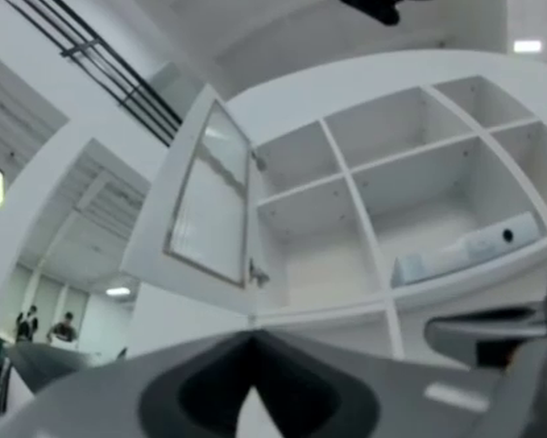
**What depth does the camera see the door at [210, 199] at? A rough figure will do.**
40 centimetres.

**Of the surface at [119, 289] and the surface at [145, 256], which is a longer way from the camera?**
The surface at [119, 289].

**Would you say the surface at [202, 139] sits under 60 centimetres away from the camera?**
Yes.

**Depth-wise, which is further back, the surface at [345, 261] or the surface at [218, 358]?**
The surface at [345, 261].

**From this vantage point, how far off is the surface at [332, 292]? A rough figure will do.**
59 centimetres.

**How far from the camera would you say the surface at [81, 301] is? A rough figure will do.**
404 centimetres.

